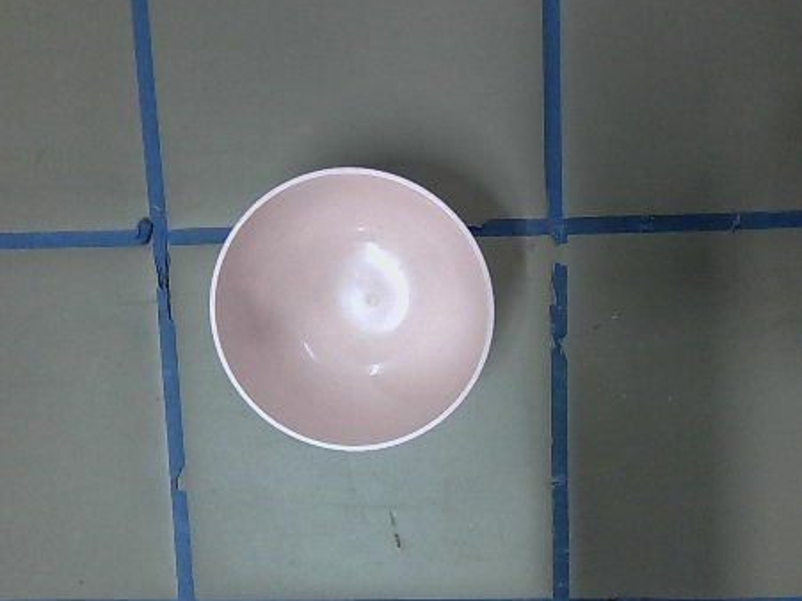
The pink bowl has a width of 14.6 centimeters.
